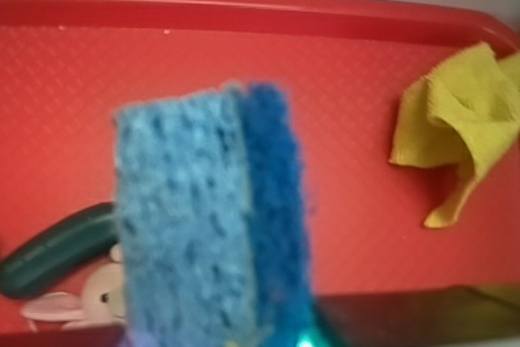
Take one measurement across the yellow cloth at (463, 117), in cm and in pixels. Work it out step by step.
Physical size ≈ 5.9 cm
Edge pixels: (418, 80), (506, 152)
Size in the image = √((506 − 418)² + (152 − 80)²) = 114 px
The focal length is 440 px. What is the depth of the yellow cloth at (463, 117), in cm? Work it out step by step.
Distance from the camera = focal length × physical size ÷ size in the image = 440 × 5.9 ÷ 114 = 22.8 cm
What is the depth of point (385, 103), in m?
0.261
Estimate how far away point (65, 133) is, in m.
0.232
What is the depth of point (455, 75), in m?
0.237
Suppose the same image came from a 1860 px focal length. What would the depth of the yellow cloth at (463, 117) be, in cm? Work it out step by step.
Distance from the camera = focal length × physical size ÷ size in the image = 1860 × 5.9 ÷ 114 = 96.3 cm
